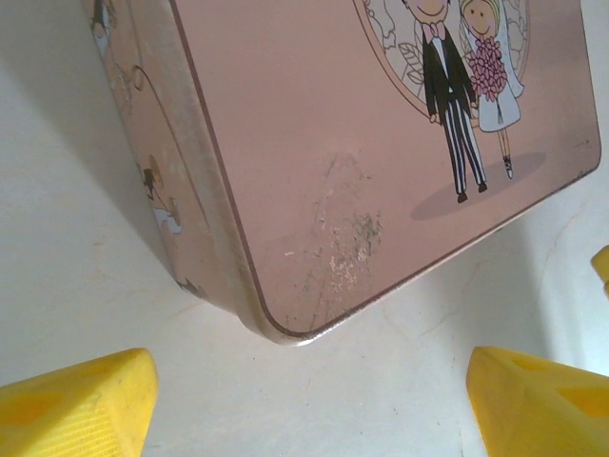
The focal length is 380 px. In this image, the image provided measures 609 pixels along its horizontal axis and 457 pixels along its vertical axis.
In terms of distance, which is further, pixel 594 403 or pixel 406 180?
pixel 406 180

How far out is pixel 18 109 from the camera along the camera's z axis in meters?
0.137

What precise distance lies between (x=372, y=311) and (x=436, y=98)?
0.138 metres

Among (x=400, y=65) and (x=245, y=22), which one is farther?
(x=400, y=65)

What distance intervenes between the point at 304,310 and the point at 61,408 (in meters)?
0.058

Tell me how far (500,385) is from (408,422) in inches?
7.85

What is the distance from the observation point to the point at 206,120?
0.090 meters

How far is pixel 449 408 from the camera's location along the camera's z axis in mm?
274

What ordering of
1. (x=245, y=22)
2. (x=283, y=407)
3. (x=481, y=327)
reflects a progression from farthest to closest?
(x=481, y=327)
(x=283, y=407)
(x=245, y=22)

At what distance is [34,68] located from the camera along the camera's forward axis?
140 mm

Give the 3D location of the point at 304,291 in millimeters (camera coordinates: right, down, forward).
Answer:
(0, 18, 104)

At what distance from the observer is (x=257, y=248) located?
97 mm

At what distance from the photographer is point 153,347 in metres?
0.161

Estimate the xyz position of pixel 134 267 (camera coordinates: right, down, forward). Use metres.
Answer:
(-0.072, 0.017, 0.158)

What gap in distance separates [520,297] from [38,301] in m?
0.355

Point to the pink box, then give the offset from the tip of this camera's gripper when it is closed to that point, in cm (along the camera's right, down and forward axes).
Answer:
(314, 114), offset (0.1, -6.7, 1.4)

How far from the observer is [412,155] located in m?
0.130

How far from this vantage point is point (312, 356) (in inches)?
8.15
